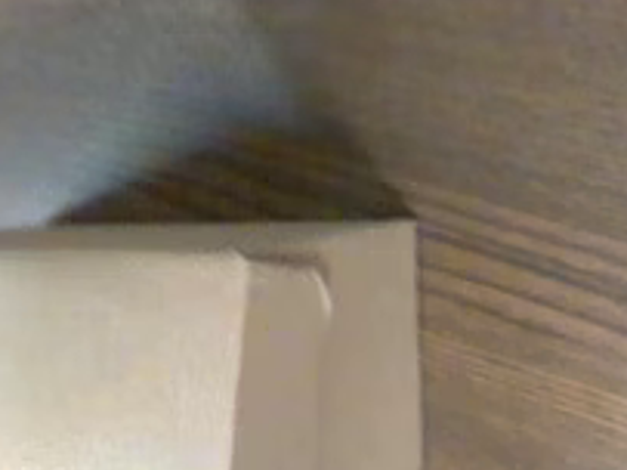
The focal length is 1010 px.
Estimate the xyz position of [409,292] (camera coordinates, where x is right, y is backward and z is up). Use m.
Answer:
(0.033, -0.352, -0.021)

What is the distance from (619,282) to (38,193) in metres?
0.264

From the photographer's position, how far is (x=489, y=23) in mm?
335

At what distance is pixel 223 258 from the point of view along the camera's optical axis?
0.908 feet

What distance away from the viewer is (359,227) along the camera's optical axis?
0.337 meters

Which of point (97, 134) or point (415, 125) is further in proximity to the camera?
point (97, 134)

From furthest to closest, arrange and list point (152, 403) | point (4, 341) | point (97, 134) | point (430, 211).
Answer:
point (97, 134) > point (430, 211) > point (4, 341) > point (152, 403)

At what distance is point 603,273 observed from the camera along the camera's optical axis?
32.2 centimetres

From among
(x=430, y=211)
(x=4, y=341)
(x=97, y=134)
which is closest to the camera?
(x=4, y=341)

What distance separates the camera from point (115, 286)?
0.298 metres

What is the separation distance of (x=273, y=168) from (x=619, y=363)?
0.146 m

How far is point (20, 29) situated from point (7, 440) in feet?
0.692

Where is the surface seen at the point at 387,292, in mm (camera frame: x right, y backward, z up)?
(25, -337, -20)

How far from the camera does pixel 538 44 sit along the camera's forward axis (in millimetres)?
328

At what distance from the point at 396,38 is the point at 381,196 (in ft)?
0.177

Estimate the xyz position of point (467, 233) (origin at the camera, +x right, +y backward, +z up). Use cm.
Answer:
(5.2, -34.6, 0.0)

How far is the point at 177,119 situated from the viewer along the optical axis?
16.11 inches

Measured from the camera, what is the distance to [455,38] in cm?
34.2

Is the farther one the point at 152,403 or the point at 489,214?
the point at 489,214

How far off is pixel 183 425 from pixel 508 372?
12.1cm

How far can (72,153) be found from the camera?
444mm

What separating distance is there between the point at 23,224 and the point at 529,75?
0.250 meters
